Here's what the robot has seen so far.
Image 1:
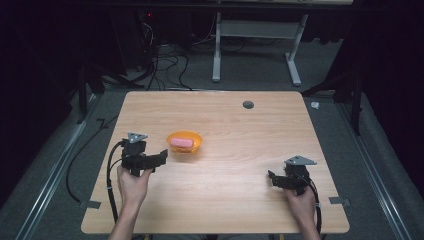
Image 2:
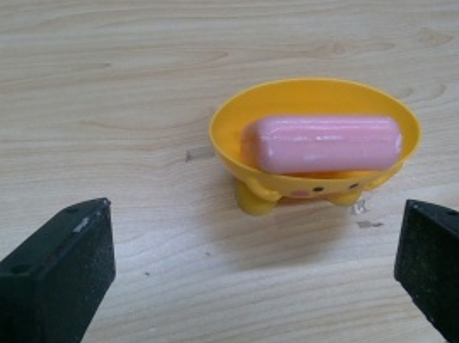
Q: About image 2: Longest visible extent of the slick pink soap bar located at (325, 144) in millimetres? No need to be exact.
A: 75 mm
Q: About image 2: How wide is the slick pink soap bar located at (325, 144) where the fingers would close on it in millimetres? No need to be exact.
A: 29 mm
